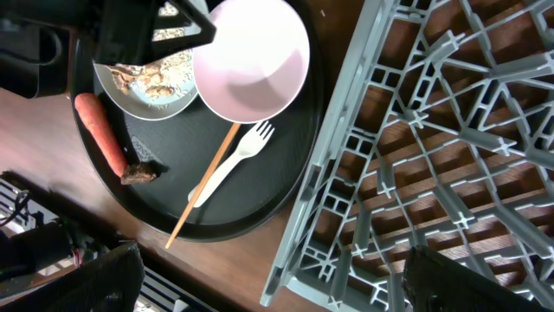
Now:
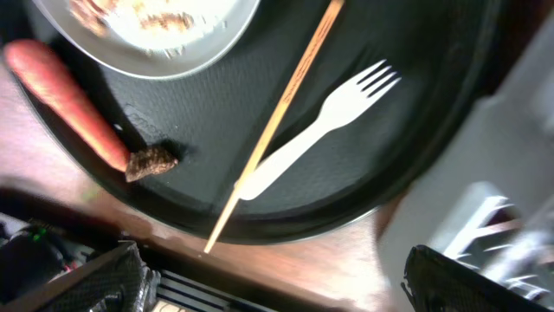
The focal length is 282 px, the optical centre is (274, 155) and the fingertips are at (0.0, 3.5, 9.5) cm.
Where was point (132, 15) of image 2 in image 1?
[144, 85]
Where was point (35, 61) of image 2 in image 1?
[86, 104]
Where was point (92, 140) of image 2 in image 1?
[106, 154]
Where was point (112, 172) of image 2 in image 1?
[115, 179]
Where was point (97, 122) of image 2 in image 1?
[112, 143]
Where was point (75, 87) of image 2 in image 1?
[105, 121]
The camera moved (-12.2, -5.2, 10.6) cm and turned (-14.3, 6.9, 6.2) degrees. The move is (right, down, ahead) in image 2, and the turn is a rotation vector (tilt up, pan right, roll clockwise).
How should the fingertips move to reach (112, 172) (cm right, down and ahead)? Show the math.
In image 1: (115, 179)
Lens distortion: small
Corrected for the turn = (115, 179) rotated by (14.3, -6.9, -6.2) degrees = (66, 128)
Disparity in x = 66 - 112 = -46 px
Pixels from centre = 66 - 274 = -208 px
Depth = (focal length * move right - pixels from centre * move ahead) / disparity = (282 * (-12.2) - (-208) * 10.6) / (-46) = (-3440.4 - (-2204.8)) / (-46) = -1235.6 / (-46) = 26.9 cm
Right of the camera ~ -15.6 cm
Down from the camera ~ 1.6 cm
Offset = (right, down, depth) - fingertips = (-15.6, 1.6, 26.9) - (0.0, 3.5, 9.5) = (-15.6, -1.9, 17.4) cm
If I closed now, would that point be between the fingertips? no
